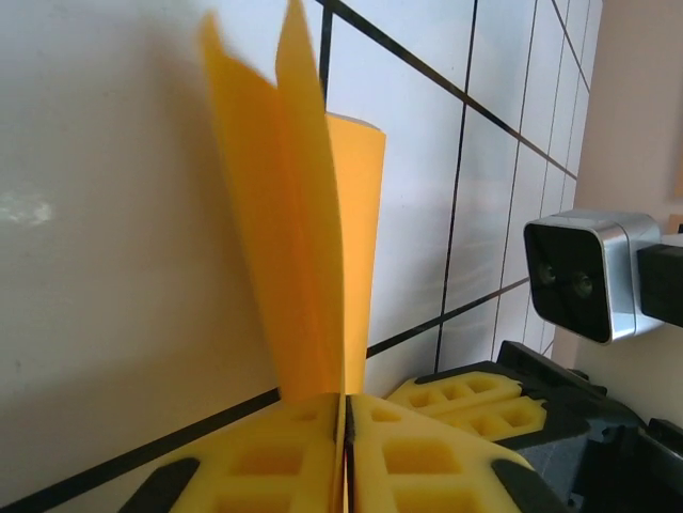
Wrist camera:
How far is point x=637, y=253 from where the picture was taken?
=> 5.3 inches
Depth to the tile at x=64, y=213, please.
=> 2.5 inches
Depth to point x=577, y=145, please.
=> 18.8 inches
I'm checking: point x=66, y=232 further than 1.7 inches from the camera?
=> yes
